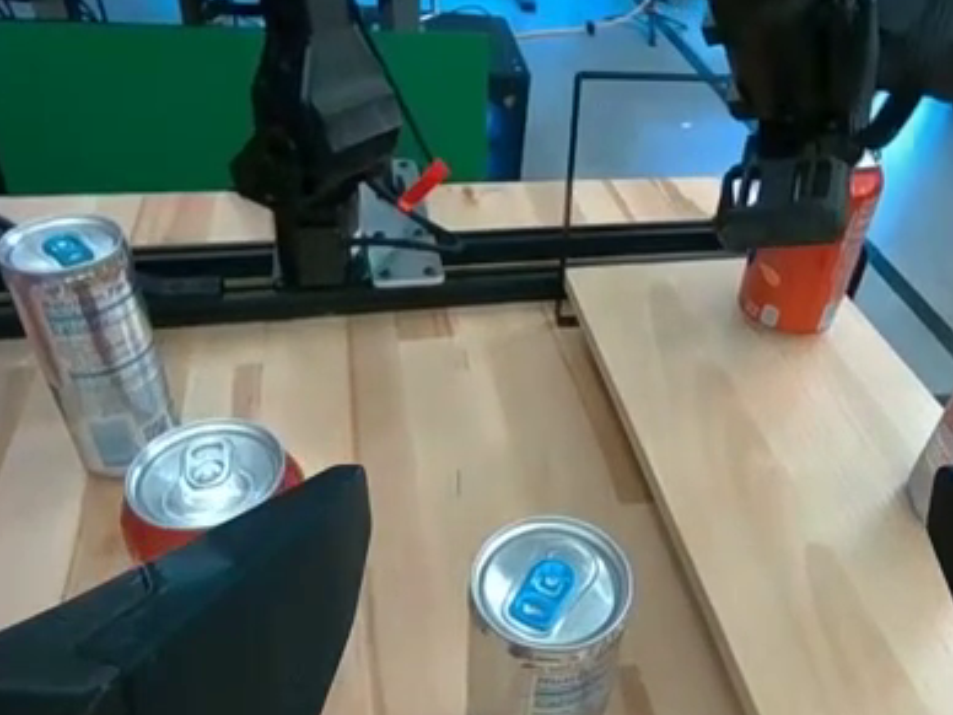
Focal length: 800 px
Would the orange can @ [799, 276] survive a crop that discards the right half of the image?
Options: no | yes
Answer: no
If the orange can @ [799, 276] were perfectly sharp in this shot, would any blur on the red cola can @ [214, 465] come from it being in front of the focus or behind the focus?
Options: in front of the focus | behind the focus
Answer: in front of the focus
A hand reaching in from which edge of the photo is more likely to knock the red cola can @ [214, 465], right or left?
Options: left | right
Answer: left
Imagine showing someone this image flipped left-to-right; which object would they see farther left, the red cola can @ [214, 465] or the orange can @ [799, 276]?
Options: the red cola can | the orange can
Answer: the orange can
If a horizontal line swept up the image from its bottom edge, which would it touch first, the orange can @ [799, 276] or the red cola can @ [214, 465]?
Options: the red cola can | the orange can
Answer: the red cola can
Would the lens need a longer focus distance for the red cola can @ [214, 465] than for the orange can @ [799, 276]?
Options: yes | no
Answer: no
